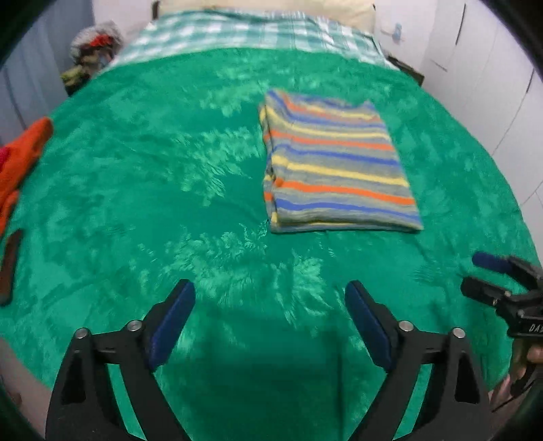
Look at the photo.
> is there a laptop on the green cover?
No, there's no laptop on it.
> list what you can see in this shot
A folded striped cloth on a patterned green cover, a checked cloth at the far end, some orange fabric at the left edge, and black gripper parts.
> What's the additional depth of the green bedspread at (152, 190) compared with point (195, 244) in cm? Leave out the unit.
3.2
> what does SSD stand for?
Solid-state drive
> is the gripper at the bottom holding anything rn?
No, its black jaws are open with nothing between them.
> Point (211, 60) is how far from the camera in cm? Leave out the unit.
53.7
